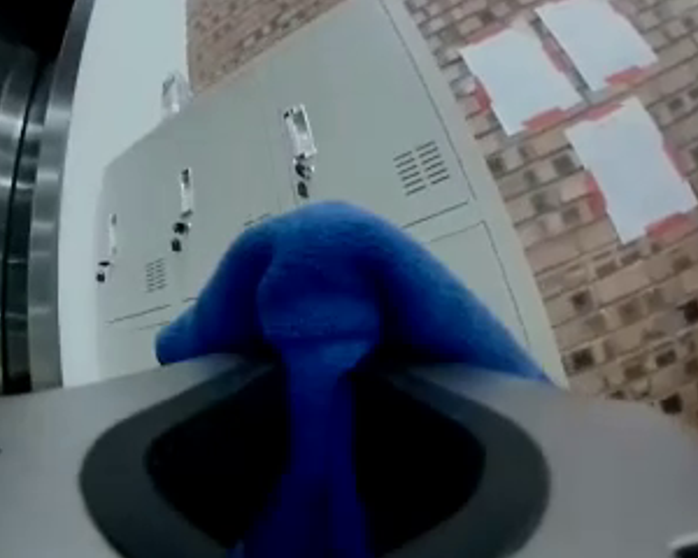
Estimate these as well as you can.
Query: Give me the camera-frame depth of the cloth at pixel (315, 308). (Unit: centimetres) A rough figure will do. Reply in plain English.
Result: The z-distance from the camera to the cloth at pixel (315, 308) is 10 cm.
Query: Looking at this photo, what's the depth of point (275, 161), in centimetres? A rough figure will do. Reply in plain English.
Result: The distance between the lens and point (275, 161) is 57 cm.
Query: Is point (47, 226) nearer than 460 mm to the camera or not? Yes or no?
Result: No
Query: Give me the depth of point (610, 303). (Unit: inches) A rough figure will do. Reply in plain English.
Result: The estimated depth of point (610, 303) from the camera is 28 in.
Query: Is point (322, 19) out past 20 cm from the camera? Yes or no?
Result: Yes
